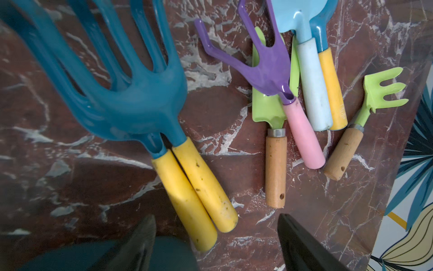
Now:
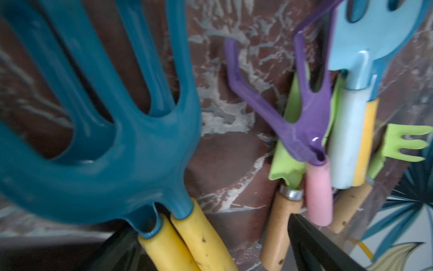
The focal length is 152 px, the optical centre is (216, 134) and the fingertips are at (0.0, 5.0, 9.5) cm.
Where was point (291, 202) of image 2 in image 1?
[276, 139]
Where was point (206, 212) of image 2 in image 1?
[209, 152]
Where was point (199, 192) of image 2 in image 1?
[200, 134]
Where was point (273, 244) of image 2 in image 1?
[272, 180]
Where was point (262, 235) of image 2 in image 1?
[265, 184]
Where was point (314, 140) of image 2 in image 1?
[283, 86]
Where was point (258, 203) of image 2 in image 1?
[253, 149]
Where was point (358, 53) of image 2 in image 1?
[295, 14]
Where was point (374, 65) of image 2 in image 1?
[312, 21]
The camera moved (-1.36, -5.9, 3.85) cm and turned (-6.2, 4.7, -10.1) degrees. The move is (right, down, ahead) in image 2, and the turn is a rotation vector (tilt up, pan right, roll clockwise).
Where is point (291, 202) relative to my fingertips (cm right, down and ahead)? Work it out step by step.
Same point in image 1: (276, 139)
Lens distortion: small
With the camera's turn undone = (276, 139) rotated by (6.2, -4.7, 10.1) degrees = (262, 132)
Disparity in y = 132 - 202 = -70 px
Pixels from centre = 132 - 134 = -2 px
Depth = (focal length · move down - pixels from centre · move ahead) / disparity = (152 · (-5.9) - (-2) · 3.85) / (-70) = (-896.8 - (-7.7)) / (-70) = -889.1 / (-70) = 12.7 cm
Right of the camera ≈ 6.3 cm
Down from the camera ≈ 5.3 cm
Offset = (right, down, depth) - fingertips = (6.3, 5.3, 12.7) - (0.0, 5.0, 9.5) = (6.3, 0.3, 3.2) cm
Would closing now pinch that exact spot? no
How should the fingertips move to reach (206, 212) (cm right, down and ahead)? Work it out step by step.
Same point in image 1: (209, 152)
Lens distortion: small
With the camera's turn undone = (209, 152) rotated by (6.2, -4.7, 10.1) degrees = (195, 133)
Disparity in y = 133 - 212 = -79 px
Pixels from centre = 133 - 134 = -1 px
Depth = (focal length · move down - pixels from centre · move ahead) / disparity = (152 · (-5.9) - (-1) · 3.85) / (-79) = (-896.8 - (-3.85)) / (-79) = -892.95 / (-79) = 11.3 cm
Right of the camera ≈ -0.7 cm
Down from the camera ≈ 5.4 cm
Offset = (right, down, depth) - fingertips = (-0.7, 5.4, 11.3) - (0.0, 5.0, 9.5) = (-0.7, 0.4, 1.8) cm
Would closing now pinch that exact spot? maybe
